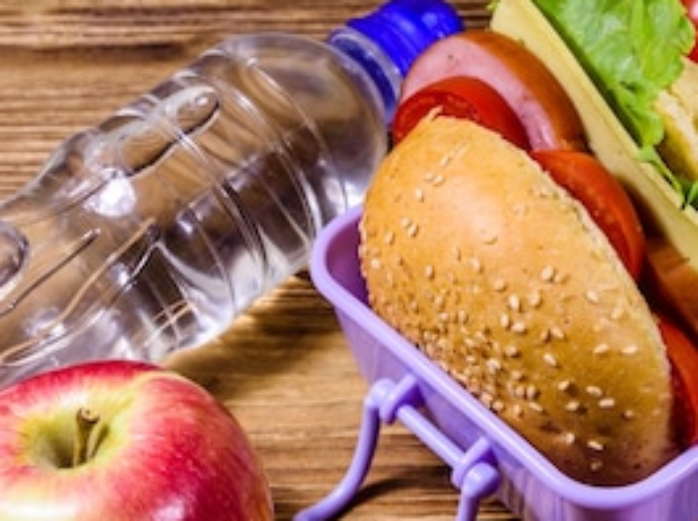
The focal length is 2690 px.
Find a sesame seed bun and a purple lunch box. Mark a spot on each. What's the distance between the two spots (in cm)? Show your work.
Sesame seed bun: pixel (520, 301), depth: about 55.7 cm
Purple lunch box: pixel (675, 485), depth: about 57.1 cm
Gap across the image: about 5.1 cm
Depth gap = 57.1 - 55.7 = 1.4 cm
Distance = sqrt(gap across the image^2 + depth gap^2) = sqrt(5.1^2 + 1.4^2) = 5.3 cm
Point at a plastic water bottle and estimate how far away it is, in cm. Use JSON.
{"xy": [154, 214], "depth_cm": 68.2}
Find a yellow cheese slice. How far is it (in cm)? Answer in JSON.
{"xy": [636, 169], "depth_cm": 57.8}
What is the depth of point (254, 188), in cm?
69.1
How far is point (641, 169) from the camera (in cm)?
57.5
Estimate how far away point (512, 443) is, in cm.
57.2
